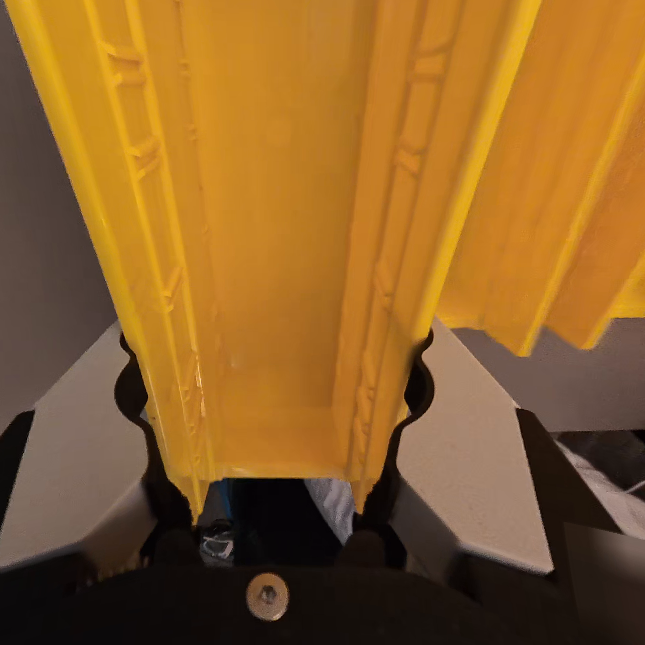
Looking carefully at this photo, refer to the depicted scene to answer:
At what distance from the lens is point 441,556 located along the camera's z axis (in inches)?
2.50

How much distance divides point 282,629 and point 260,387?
0.215 meters

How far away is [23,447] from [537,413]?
1.698 ft

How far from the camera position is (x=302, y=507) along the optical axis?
0.649 m

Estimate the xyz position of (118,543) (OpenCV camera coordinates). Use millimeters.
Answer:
(-37, 40, 60)

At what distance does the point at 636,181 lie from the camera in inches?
9.48

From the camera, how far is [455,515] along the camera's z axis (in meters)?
0.065

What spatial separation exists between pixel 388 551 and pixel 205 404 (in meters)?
0.126

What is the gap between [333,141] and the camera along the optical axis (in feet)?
0.588

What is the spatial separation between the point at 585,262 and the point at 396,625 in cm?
29.1

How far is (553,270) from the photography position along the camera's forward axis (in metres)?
0.235

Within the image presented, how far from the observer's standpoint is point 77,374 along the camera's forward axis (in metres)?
0.089

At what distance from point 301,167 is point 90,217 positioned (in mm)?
117

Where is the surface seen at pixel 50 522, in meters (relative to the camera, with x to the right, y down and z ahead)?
(-0.047, 0.035, 0.056)

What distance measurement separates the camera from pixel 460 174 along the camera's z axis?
9.8 centimetres

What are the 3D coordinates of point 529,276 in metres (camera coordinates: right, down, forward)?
(0.129, -0.028, 0.255)

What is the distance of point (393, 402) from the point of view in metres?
0.142

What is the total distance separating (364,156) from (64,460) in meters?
0.164
